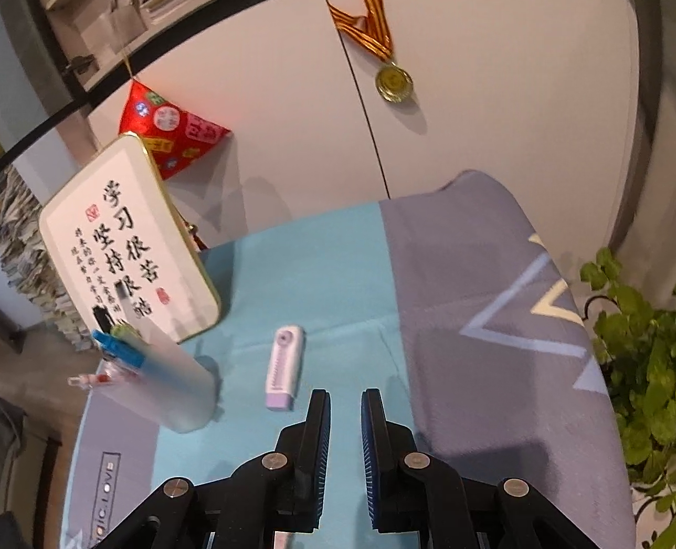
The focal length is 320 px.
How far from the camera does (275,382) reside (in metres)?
0.25

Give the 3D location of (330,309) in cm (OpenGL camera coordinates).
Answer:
(-0.7, -3.3, -30.8)

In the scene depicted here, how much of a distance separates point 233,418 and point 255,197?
0.47 metres

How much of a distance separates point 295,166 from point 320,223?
0.717 feet

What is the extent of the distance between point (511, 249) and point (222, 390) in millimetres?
314

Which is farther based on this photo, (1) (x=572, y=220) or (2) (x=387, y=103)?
(1) (x=572, y=220)

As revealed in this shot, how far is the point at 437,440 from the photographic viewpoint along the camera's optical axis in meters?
0.19

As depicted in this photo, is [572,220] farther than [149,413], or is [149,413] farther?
[572,220]

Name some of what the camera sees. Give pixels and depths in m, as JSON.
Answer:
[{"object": "framed calligraphy board", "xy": [130, 251], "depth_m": 0.305}, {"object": "gold medal", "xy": [394, 83], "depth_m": 0.432}, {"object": "grey-purple cloth", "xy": [482, 282], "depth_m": 0.273}]

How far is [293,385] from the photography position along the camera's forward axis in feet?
0.83

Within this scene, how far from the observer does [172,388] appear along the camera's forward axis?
0.23 meters

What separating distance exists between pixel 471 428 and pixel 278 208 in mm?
554

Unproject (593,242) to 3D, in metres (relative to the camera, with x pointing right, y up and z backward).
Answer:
(0.621, 0.102, -0.608)

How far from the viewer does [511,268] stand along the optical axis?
0.892 ft

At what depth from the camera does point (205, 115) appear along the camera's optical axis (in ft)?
1.62

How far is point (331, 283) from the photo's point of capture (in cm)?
33.2

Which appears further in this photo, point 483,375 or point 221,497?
point 483,375

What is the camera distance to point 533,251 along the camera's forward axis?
27.7cm
